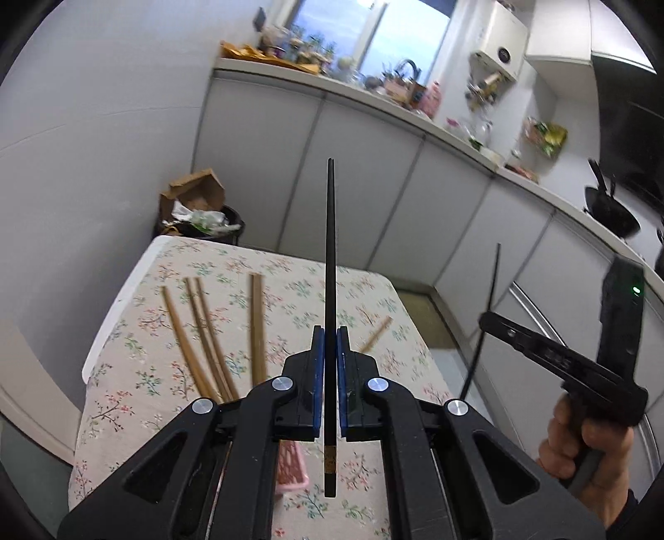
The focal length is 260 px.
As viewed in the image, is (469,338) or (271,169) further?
(469,338)

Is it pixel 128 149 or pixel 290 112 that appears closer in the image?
pixel 128 149

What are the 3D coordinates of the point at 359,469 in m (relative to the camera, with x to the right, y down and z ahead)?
(0.034, 0.251, 0.254)

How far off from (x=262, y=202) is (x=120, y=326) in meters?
0.713

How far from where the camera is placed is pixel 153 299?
1.127 feet

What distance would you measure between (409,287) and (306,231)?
0.604 meters

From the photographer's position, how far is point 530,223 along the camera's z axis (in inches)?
29.02

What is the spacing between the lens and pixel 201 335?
0.335 metres

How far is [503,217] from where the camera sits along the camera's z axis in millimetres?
878

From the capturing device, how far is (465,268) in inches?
42.08

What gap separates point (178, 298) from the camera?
1.223 ft

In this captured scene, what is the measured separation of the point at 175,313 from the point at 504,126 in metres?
1.799

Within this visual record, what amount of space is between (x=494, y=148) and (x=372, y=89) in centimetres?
80.8

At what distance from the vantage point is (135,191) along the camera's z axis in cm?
44.6

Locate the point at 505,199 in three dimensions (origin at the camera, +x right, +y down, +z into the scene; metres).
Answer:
(0.731, -0.307, 0.867)

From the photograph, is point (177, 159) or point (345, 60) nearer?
point (177, 159)

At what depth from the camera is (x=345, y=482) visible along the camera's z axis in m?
0.235

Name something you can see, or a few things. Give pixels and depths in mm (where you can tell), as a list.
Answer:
- table (373, 298): 570 mm
- black chopstick (330, 248)
- bin (199, 216): 588 mm
- pink basket (290, 465): 174 mm
